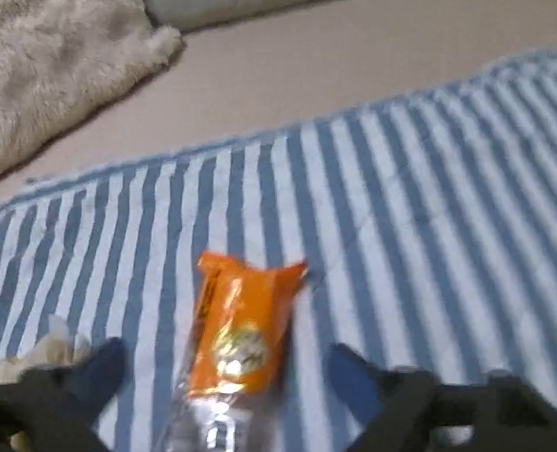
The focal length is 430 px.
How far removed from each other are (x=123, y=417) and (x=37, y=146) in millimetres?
385

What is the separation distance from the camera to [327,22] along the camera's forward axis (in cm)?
48.4

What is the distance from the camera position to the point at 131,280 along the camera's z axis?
0.841ft

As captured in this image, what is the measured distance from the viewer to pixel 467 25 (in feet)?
1.279

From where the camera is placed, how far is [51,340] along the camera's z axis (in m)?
0.200

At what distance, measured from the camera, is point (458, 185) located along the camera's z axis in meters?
0.233

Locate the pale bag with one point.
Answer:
(56, 348)

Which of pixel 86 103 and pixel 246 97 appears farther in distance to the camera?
pixel 86 103

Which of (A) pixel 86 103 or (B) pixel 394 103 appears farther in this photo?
(A) pixel 86 103

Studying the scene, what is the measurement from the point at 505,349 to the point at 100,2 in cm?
55.0

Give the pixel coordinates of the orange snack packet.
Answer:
(243, 325)

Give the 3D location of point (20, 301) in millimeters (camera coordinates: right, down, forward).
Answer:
(-183, 53, 261)

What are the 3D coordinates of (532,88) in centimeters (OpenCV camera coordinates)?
(18.9, -10.2, 26.3)

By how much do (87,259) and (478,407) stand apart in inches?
10.59

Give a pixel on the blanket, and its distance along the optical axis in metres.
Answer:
(488, 204), 0.218 metres

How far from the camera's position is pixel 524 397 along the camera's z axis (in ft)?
0.244

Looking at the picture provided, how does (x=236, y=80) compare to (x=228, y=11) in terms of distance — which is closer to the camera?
(x=236, y=80)

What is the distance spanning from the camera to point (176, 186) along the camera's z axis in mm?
300

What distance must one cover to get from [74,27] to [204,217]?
339 mm

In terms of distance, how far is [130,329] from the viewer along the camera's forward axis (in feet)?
0.754
